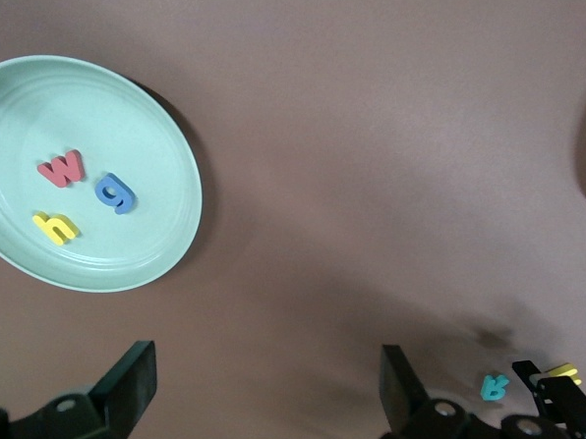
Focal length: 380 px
I'd like to know which is nearer the camera: the point at (467, 323) or the green plate @ (163, 235).
the green plate @ (163, 235)
Guess how far the point at (573, 54) is from the lens.
302 mm
How long would a straight line from the point at (467, 323) to the green plate @ (163, 235) be?
330 mm
What is the depth value of the point at (294, 65)?
297 mm
I'd like the distance from the camera to the point at (75, 182).
323 mm
Which one is more distant from the lens: the point at (178, 389) or the point at (208, 88)?
the point at (178, 389)
How far into the scene is the point at (509, 146), counting from the camera?
332 mm
